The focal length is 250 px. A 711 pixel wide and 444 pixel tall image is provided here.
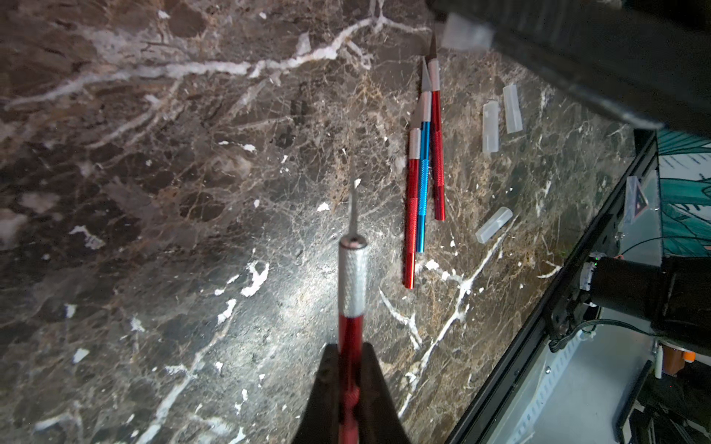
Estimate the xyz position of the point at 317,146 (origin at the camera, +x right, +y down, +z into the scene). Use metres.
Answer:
(-0.020, -0.041, 0.157)

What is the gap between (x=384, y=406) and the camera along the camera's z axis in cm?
6.5

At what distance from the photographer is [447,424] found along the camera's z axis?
0.247m

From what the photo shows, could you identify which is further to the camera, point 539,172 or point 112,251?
point 539,172

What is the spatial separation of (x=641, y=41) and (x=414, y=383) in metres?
0.240

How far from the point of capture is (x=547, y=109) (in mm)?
276

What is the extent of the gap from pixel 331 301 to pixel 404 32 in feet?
0.612

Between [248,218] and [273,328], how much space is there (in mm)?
66

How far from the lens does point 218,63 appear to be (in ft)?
0.420

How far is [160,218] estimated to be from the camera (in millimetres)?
123

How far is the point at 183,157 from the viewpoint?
0.410ft

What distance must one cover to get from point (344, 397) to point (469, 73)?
240 millimetres

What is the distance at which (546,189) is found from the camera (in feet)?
0.954

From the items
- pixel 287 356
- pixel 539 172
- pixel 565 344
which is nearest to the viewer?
pixel 287 356

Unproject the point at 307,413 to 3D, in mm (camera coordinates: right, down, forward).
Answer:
(-11, 47, 64)

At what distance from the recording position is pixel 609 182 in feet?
1.222

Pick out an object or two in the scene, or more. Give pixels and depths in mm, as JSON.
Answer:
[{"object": "red carving knife", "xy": [352, 276], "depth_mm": 70}]

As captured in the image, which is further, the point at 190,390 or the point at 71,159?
the point at 190,390
